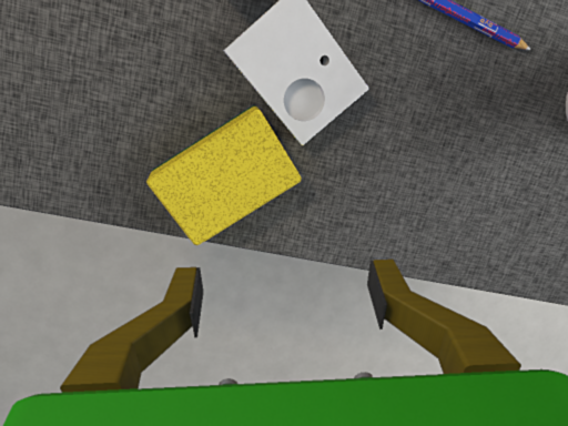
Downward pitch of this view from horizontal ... 69 degrees
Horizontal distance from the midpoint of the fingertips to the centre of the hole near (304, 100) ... 63mm
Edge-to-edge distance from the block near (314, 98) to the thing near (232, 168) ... 8mm
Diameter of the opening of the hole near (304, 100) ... 33mm
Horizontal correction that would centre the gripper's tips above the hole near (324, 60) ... 95mm
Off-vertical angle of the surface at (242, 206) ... 89 degrees
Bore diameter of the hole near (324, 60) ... 8mm
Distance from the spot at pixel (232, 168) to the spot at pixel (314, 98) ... 89mm
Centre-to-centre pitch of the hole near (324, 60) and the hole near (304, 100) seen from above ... 33mm
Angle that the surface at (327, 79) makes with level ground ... 0 degrees
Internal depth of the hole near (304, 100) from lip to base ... 10mm
